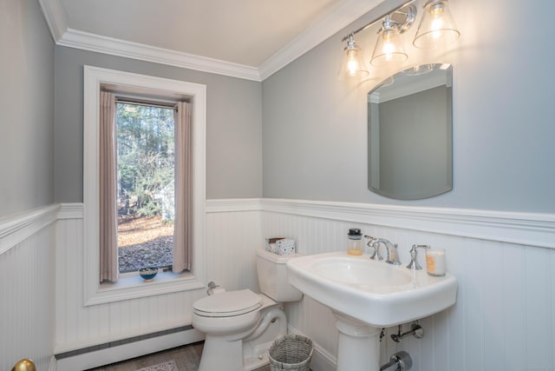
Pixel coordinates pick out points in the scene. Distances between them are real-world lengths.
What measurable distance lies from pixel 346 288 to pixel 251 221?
170 cm

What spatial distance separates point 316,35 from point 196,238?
178 centimetres

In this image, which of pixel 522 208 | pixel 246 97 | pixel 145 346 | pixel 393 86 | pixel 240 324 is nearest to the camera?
pixel 522 208

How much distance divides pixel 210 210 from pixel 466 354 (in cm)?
194

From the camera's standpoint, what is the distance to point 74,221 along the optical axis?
2.07 meters

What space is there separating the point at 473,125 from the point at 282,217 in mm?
1517

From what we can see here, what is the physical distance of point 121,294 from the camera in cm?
221

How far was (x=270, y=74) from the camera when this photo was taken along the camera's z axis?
2.60m

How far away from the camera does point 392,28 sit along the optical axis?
1376 millimetres

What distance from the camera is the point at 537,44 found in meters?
1.00

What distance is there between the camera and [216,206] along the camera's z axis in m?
2.55

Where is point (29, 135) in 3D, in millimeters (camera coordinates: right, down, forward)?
(-1177, -234, 1406)

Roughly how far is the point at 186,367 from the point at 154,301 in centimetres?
56

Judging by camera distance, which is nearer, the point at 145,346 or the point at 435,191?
the point at 435,191

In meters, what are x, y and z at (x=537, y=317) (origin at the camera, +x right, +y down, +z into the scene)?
(0.87, 0.44, 1.00)

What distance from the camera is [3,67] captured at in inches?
41.8

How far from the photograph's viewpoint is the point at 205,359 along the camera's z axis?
1893 mm

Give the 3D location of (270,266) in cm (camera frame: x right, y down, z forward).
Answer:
(-5, 58, 212)

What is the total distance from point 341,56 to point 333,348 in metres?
1.81

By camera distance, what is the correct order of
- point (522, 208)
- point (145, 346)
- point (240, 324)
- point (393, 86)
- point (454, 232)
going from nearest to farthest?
point (522, 208) < point (454, 232) < point (393, 86) < point (240, 324) < point (145, 346)

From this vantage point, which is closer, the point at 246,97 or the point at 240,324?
the point at 240,324

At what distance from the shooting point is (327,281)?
115cm

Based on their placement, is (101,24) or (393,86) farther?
(101,24)
